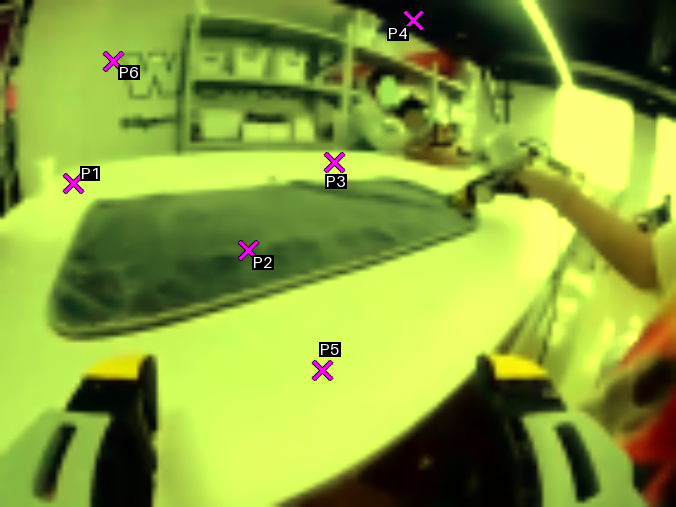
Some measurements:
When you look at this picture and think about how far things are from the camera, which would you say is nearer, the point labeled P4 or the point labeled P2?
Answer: The point labeled P2 sits closer.
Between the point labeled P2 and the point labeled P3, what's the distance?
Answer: They're about 79.9 centimetres apart.
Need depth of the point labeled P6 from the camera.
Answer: About 147.5 centimetres from the camera.
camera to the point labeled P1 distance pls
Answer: I'd estimate 50.4 centimetres.
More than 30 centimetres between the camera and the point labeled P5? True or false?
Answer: false
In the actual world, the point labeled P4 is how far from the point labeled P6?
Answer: That's roughly 389.0 centimetres.
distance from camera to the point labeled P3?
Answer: It's about 100.0 centimetres away.
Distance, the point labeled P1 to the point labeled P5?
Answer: The distance is about 82.8 centimetres.
